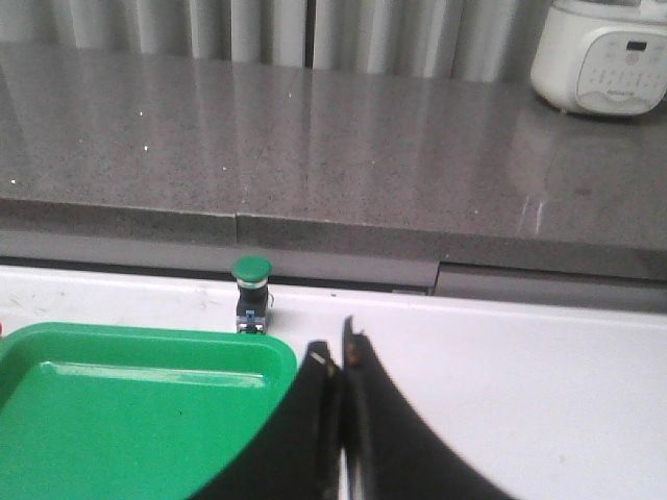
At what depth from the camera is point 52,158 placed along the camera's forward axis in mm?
616

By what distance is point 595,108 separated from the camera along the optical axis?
34.06 inches

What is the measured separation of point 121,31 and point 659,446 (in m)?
1.160

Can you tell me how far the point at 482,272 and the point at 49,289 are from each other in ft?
1.569

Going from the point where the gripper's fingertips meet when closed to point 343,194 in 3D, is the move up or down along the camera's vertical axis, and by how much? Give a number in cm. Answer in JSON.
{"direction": "up", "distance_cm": 8.3}

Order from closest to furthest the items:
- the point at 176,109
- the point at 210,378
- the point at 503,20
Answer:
the point at 210,378
the point at 176,109
the point at 503,20

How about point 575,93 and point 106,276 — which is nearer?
point 106,276

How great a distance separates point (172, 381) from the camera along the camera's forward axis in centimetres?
46.4

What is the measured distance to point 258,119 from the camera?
2.547 ft

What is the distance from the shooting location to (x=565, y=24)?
2.789 feet

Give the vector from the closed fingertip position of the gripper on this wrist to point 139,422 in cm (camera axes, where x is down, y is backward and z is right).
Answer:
(12.0, -31.0, -16.1)

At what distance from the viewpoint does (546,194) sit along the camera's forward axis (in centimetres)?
63.3

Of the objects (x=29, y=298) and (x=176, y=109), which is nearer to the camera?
(x=29, y=298)

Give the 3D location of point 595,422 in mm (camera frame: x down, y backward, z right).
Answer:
(165, -462, 237)

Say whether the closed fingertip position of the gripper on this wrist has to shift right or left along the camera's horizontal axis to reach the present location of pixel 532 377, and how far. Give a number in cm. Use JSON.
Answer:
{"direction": "right", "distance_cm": 19.3}

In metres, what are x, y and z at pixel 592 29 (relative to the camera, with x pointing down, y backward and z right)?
(-0.326, -0.810, 0.410)

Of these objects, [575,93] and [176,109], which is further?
[575,93]

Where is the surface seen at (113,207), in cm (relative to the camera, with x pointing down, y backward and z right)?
(-3.2, -54.0, -22.7)

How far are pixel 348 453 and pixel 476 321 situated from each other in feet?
1.633

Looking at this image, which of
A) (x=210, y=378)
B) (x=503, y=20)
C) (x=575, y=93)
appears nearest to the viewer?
(x=210, y=378)

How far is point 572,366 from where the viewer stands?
20.44 inches

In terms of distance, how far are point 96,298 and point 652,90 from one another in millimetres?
878

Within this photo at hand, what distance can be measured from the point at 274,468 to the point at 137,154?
24.99 inches

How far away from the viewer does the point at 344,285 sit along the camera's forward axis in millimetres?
604

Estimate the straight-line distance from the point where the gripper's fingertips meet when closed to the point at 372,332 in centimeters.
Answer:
43.0

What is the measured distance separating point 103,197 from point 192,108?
0.949 ft

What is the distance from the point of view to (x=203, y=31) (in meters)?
1.089
